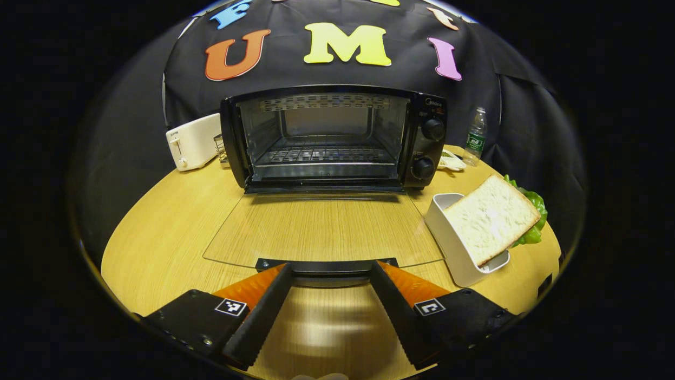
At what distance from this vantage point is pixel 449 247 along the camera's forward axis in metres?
0.158

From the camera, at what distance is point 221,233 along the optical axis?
0.659 feet

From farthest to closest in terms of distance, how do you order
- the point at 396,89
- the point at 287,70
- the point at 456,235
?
1. the point at 287,70
2. the point at 396,89
3. the point at 456,235

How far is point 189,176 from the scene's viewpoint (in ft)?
1.157

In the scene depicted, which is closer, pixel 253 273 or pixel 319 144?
pixel 253 273

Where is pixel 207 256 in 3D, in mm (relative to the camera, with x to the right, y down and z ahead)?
(-172, 99, 164)

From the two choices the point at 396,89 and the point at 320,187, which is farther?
the point at 320,187

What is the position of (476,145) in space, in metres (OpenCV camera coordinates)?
(0.408, -0.150, 0.367)

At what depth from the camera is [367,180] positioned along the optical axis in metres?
0.273

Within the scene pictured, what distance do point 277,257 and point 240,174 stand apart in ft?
0.554

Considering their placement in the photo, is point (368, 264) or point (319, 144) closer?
point (368, 264)

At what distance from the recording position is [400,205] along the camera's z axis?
259 mm

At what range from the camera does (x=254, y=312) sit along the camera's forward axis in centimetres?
6.2

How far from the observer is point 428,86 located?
20.26 inches

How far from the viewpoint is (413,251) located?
0.597 feet

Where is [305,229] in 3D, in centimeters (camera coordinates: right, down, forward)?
(-4.2, 5.9, 21.7)

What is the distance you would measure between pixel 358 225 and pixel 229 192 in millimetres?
253

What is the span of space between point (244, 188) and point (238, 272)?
6.53 inches

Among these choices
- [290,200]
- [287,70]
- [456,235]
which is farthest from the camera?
[287,70]

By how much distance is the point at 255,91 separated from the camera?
0.176 meters

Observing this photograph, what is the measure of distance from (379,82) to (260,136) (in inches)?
20.28

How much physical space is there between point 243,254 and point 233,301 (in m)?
0.127

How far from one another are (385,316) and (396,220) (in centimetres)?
14.9
